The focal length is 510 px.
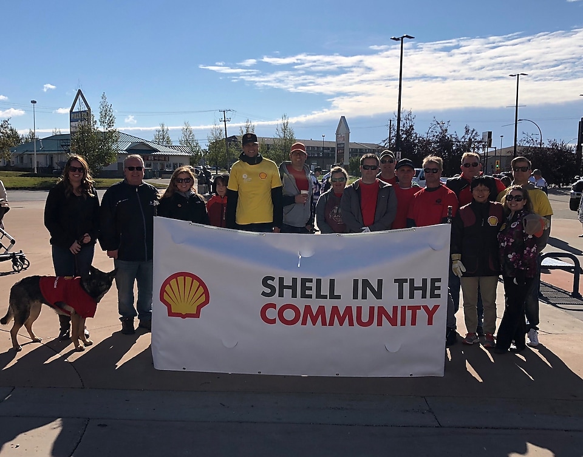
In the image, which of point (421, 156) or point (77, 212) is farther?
point (421, 156)

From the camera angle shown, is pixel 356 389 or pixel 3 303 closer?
pixel 356 389

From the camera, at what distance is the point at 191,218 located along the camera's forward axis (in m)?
5.42

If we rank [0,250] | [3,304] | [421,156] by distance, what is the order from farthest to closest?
[421,156], [0,250], [3,304]

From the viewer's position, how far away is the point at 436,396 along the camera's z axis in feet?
13.3

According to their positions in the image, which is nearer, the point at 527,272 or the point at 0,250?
the point at 527,272

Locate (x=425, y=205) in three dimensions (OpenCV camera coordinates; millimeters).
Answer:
(1333, -230, 5051)

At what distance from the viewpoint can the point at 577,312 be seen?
624 cm

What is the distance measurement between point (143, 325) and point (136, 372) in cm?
115

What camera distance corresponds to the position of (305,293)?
4.07m

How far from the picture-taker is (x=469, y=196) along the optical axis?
5453mm

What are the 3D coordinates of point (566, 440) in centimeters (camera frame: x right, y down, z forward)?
(184, 142, 339)

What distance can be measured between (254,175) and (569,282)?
555 centimetres

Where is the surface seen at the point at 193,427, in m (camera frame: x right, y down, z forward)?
(-0.68, 1.38, 3.51)

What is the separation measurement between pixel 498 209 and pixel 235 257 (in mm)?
2590

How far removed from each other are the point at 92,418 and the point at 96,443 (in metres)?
0.37

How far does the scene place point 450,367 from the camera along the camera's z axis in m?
4.58

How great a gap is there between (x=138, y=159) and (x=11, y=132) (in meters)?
44.4

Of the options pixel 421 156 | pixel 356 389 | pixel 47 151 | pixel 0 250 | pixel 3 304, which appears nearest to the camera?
pixel 356 389

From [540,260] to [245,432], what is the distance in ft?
11.1

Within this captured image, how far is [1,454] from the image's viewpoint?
3156 mm

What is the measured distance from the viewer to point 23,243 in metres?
11.0

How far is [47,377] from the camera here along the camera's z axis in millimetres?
4258
